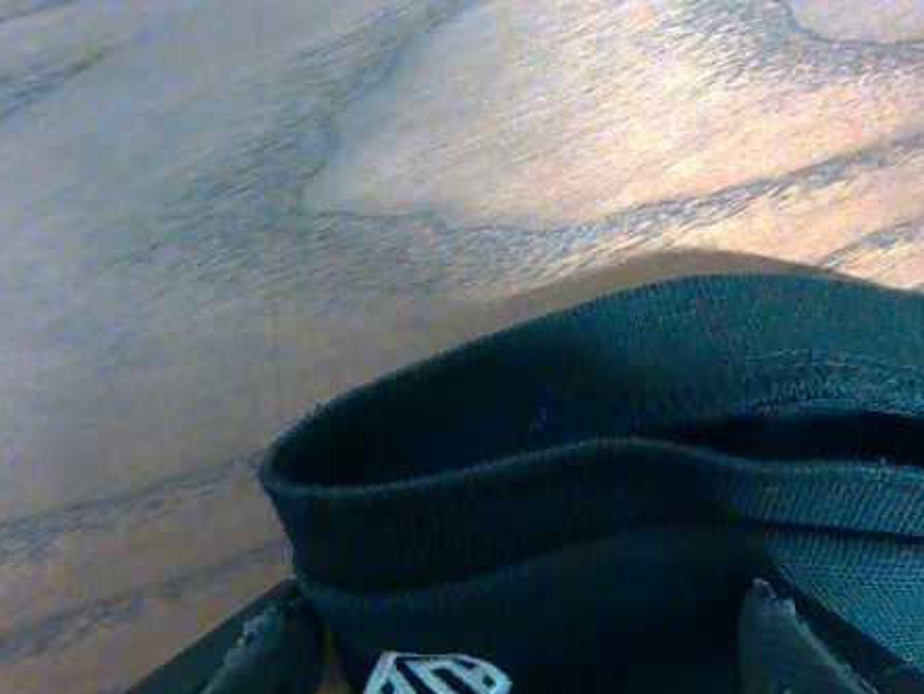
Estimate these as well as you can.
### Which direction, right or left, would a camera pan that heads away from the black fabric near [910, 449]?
Left

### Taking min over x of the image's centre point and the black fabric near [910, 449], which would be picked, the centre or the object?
The centre

